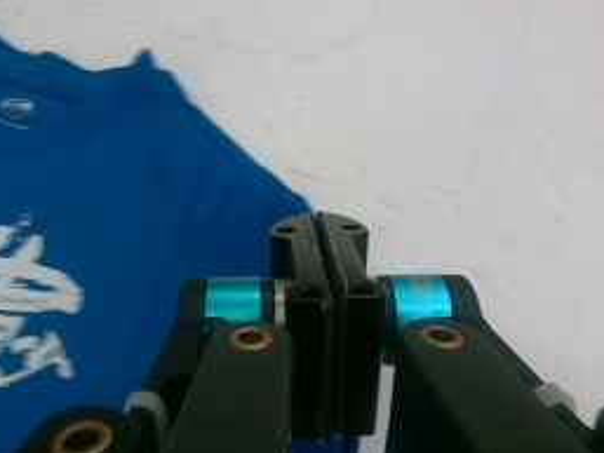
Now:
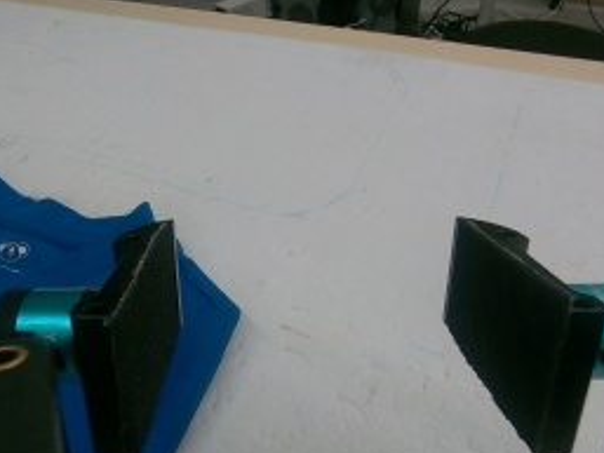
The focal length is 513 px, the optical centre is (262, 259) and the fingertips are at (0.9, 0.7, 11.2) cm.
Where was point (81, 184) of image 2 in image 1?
[79, 35]
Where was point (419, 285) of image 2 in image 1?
[433, 126]
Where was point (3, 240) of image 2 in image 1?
[6, 97]
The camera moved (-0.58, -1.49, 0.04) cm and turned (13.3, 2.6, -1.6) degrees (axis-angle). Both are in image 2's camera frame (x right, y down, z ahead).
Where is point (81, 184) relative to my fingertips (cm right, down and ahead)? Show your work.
Same point in image 1: (79, 35)
Lens distortion: small
Without the rotation = (79, 35) rotated by (-13.3, -2.6, 1.6) degrees = (71, 159)
Parallax in y = 159 - 184 = -25 px
Pixels from centre = 159 - 259 = -100 px
Depth = (focal length · move down - pixels from centre · move ahead) / parallax = (513 · (-1.49) - (-100) · 0.04) / (-25) = (-764.37 - (-4)) / (-25) = -760.37 / (-25) = 30.4 cm
Right of the camera = (x - centre x) · depth / focal length = (81 - 262) · 30.4 / 513 = -10.7 cm
Down from the camera = (y - centre y) · depth / focal length = (184 - 259) · 30.4 / 513 = -4.4 cm
Offset = (right, down, depth) - fingertips = (-10.7, -4.4, 30.4) - (0.9, 0.7, 11.2) = (-11.6, -5.1, 19.2) cm
Would closing now pinch that exact spot? no
